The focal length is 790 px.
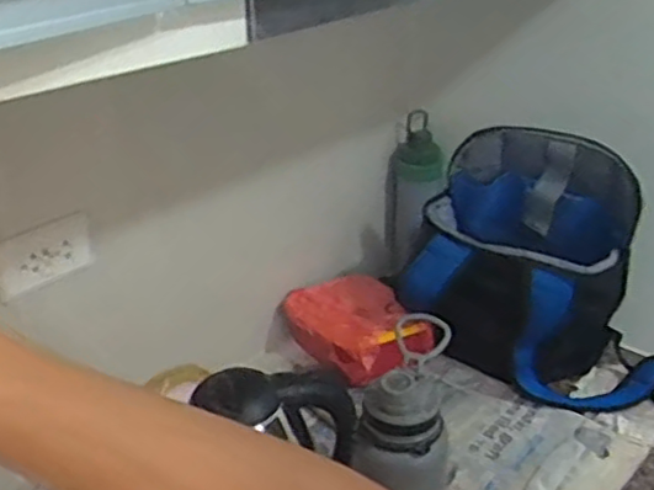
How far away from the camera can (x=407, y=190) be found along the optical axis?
4.491 ft

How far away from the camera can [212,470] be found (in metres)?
0.347

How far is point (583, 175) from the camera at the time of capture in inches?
42.57

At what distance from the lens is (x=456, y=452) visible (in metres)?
1.000

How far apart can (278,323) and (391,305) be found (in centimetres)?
18.2

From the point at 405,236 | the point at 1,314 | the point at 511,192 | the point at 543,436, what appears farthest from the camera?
the point at 405,236

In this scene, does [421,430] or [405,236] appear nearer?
[421,430]

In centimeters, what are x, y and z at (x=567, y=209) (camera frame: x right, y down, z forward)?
(34.2, -5.0, 112.3)

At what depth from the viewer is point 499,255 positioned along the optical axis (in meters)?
0.999

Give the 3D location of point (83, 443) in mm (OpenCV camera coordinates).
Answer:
(-101, 83, 330)

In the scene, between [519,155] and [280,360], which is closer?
[519,155]

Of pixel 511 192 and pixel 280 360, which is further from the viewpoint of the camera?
pixel 280 360

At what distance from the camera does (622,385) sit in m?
1.102

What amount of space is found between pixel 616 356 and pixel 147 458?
0.989 m

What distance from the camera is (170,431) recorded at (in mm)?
348

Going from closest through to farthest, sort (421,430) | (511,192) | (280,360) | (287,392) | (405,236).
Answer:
(421,430) < (287,392) < (511,192) < (280,360) < (405,236)

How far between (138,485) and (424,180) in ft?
3.392

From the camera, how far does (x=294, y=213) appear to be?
146.3 centimetres

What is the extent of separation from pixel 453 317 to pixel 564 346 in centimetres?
16.8

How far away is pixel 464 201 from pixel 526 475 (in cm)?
39.9

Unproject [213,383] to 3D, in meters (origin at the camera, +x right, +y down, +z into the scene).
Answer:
(-0.120, 0.146, 0.838)

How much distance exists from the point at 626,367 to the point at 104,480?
984 mm

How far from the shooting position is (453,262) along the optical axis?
1.038m
